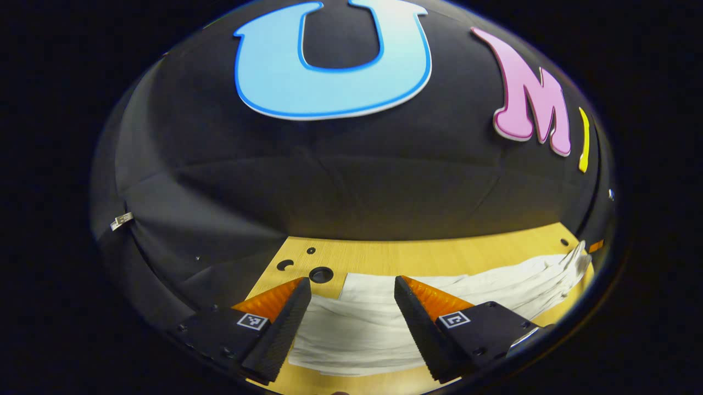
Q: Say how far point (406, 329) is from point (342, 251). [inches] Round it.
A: Close to 11 inches.
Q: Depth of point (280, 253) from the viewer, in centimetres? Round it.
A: Depth: 42 centimetres.
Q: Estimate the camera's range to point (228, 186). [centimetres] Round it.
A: It's roughly 33 centimetres from the lens.
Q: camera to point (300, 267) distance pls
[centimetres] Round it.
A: About 38 centimetres.
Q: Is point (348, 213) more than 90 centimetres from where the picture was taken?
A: No.
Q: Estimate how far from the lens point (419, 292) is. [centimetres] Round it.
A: Its depth is about 11 centimetres.
